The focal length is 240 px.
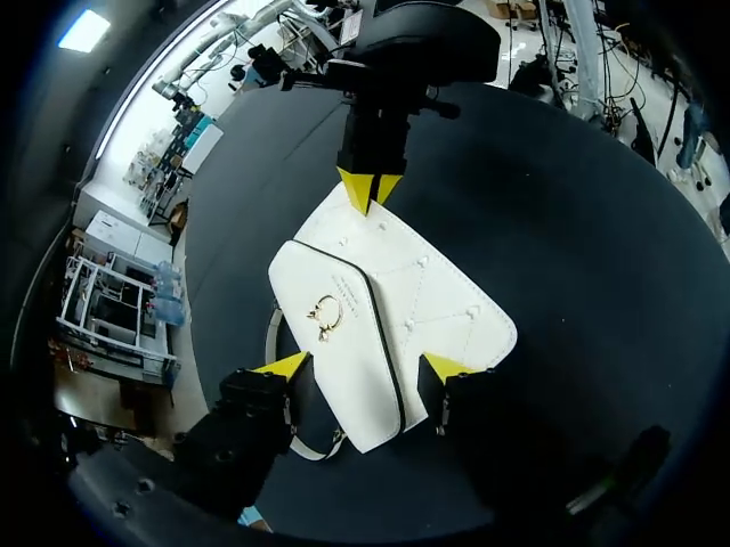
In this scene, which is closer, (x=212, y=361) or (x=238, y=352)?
(x=238, y=352)

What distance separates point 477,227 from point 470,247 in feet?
0.068

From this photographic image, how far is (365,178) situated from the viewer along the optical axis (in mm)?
173

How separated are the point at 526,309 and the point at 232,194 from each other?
0.634 m

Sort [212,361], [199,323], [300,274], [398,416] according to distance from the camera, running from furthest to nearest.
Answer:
[199,323]
[212,361]
[300,274]
[398,416]

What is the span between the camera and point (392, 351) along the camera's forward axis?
145 mm

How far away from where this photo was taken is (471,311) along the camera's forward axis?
0.412ft

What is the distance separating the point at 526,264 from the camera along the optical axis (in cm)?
16.2

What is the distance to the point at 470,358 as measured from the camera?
0.118 m

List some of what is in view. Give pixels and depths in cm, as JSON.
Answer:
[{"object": "small gold clasp", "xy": [322, 318], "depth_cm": 17.6}]

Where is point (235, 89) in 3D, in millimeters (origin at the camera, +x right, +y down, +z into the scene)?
(-2681, -3773, 3391)

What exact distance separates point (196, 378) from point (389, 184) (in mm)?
2724

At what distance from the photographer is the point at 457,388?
2.81 inches

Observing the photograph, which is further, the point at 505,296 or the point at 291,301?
the point at 291,301

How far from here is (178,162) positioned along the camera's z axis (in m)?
3.396

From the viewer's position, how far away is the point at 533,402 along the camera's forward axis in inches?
4.94

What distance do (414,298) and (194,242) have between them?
0.711 m

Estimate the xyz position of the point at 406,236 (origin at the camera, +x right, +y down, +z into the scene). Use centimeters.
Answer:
(2.9, -2.4, 16.6)
